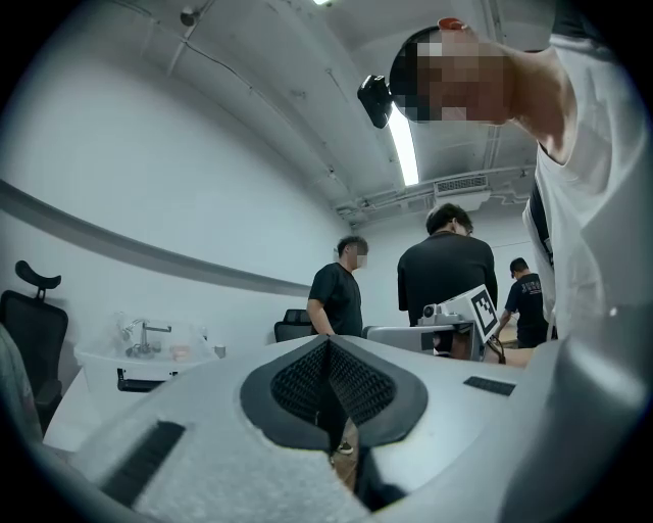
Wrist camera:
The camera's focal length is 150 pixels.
Estimate depth: the surface at (266, 153). Report lengths in m. Answer: Close to 1.63 metres.
From the camera's point of view, which is nearer: the surface at (391, 286) or the surface at (327, 125)? Answer: The surface at (327, 125) is the nearer one.
Is the surface at (259, 286) nearer to the camera than the surface at (315, 246), or the other way round? Answer: The surface at (259, 286), it seems.
From this vantage point, how far off is the surface at (324, 223) (m)? Answer: Maybe 2.51 metres.
the depth at the surface at (273, 330) (m)? Answer: Depth: 1.62 metres.
What is the Euclidean distance between the surface at (259, 286) and the surface at (266, 153) (m)? Answer: approx 1.61 metres
